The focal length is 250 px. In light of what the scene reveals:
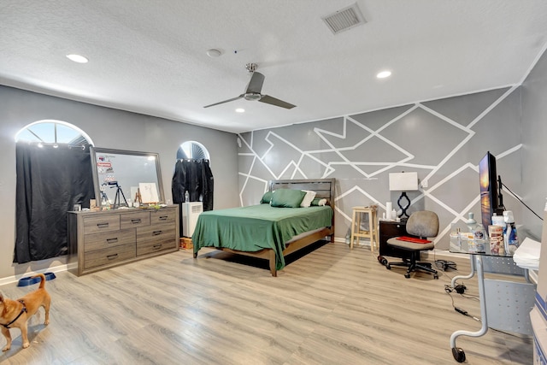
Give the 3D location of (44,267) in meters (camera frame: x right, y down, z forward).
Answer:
(-3.26, 1.20, 3.55)

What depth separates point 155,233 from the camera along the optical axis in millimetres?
4312

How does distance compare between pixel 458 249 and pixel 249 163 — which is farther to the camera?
pixel 249 163

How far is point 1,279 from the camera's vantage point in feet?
10.5

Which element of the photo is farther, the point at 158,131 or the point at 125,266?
the point at 158,131

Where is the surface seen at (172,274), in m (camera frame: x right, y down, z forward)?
(-1.38, 1.26, 3.42)

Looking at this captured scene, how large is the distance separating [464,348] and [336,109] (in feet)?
12.4

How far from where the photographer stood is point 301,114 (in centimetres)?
491

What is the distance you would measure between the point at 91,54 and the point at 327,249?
435cm

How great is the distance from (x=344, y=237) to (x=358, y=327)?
9.88 feet

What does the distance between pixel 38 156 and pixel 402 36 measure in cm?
471

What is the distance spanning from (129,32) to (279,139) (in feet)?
13.2

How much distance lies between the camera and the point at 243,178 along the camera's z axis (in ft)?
21.5

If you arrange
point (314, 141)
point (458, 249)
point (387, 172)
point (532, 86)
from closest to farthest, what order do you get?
point (458, 249)
point (532, 86)
point (387, 172)
point (314, 141)

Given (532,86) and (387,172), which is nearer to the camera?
(532,86)

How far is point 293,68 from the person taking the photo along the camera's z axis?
290 cm

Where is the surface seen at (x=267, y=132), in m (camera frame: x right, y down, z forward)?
(-0.16, -1.24, 6.12)

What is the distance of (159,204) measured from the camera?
14.8 ft

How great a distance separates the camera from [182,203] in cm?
517

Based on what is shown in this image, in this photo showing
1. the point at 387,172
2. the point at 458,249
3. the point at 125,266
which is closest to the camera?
the point at 458,249

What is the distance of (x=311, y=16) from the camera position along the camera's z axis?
6.49ft

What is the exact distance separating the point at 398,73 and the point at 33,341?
4465 mm

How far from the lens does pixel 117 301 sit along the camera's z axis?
264cm
